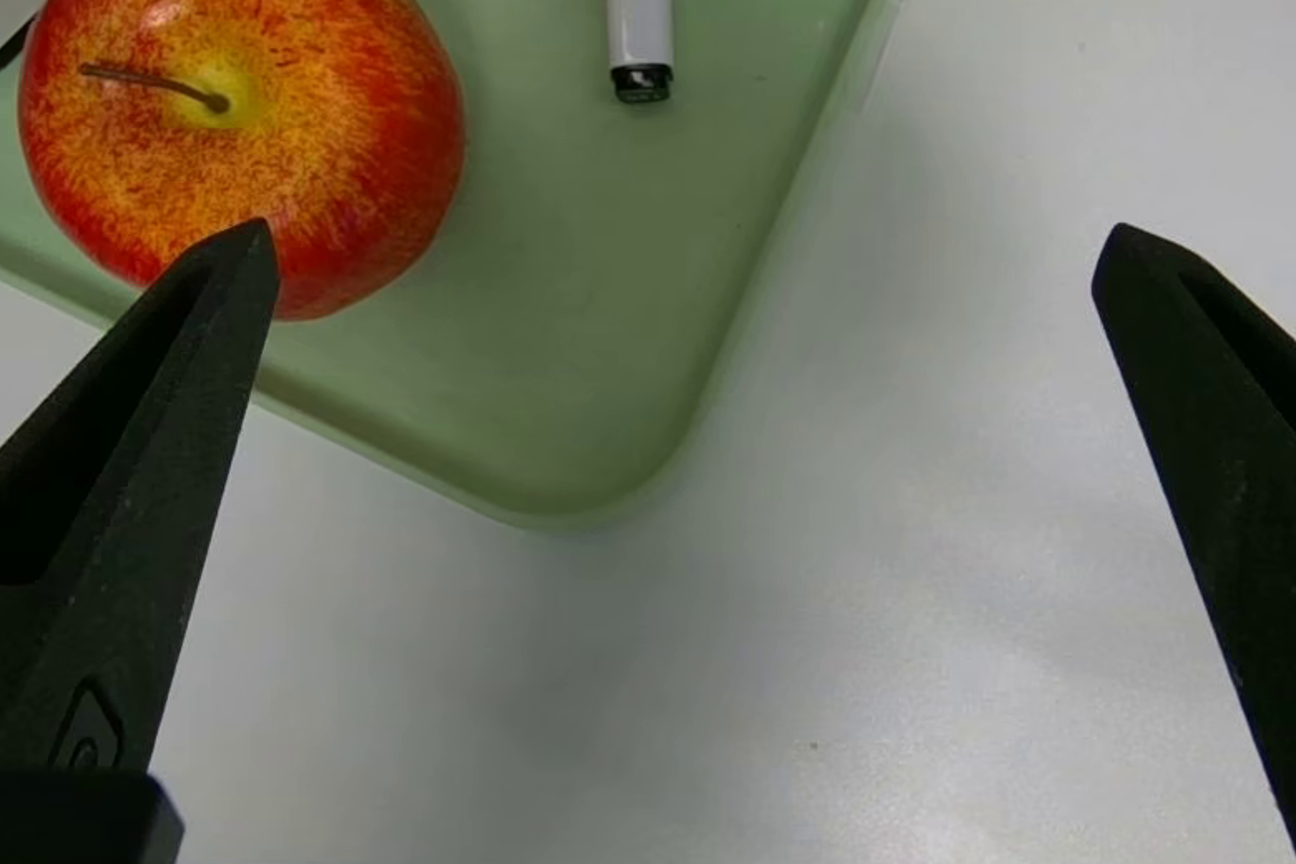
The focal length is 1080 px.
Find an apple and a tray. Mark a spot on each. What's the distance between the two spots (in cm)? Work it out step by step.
Apple: at (236, 78), depth: about 18.9 cm
Tray: at (509, 378), depth: about 24.1 cm
Gap across the image: about 7.1 cm
Depth gap = 24.1 - 18.9 = 5.2 cm
Straight-line distance = sqrt(gap across the image^2 + depth gap^2) = sqrt(7.1^2 + 5.2^2) = 8.8 cm
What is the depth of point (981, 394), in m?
0.225
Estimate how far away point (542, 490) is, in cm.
23.8
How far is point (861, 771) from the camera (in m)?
0.224
